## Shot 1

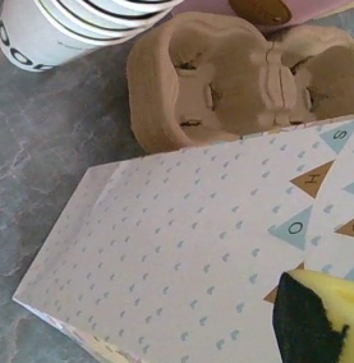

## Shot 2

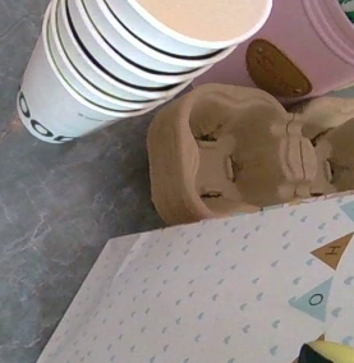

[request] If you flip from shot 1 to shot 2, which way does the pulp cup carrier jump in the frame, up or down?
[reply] down
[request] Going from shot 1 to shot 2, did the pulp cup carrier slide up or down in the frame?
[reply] down
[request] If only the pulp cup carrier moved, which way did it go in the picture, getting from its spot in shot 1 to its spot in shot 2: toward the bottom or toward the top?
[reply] toward the bottom
